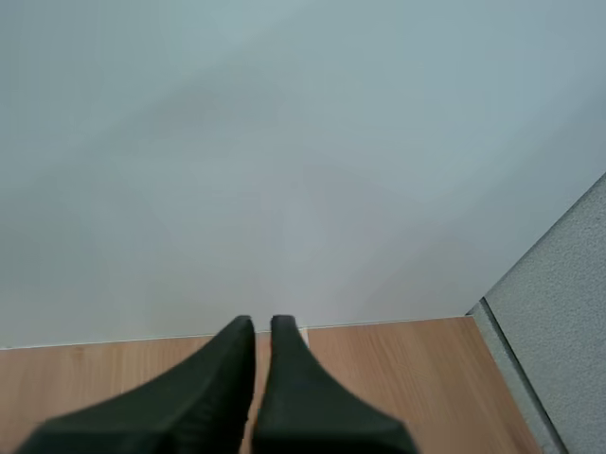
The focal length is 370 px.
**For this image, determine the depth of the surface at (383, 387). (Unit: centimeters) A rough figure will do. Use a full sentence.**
The surface at (383, 387) is at a depth of 47 cm.

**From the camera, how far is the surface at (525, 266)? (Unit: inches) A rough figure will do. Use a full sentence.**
In camera coordinates, the surface at (525, 266) has a depth of 18 in.

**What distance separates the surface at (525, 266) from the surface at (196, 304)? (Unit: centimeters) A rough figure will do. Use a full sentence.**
Going straight from the surface at (525, 266) to the surface at (196, 304) covers 41 cm.

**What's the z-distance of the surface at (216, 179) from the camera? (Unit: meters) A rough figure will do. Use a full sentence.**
The surface at (216, 179) lies at roughly 0.28 m from the camera.

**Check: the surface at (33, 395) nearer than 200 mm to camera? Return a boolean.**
false

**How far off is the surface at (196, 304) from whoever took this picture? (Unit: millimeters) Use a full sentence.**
Seen from the camera, the surface at (196, 304) lies at a depth of 420 mm.

